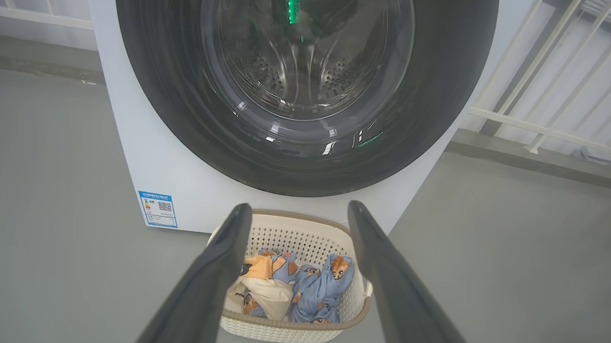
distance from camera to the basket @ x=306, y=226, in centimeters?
About 54.2 cm

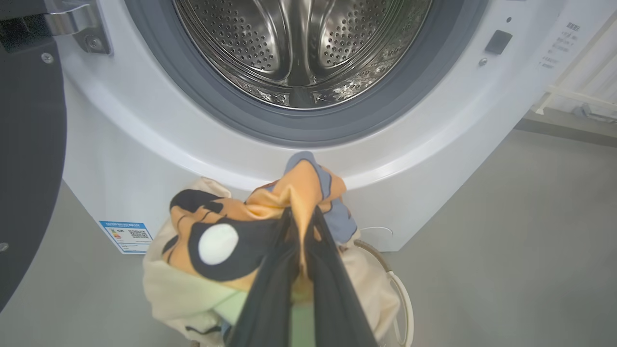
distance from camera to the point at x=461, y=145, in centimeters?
About 32.8 cm

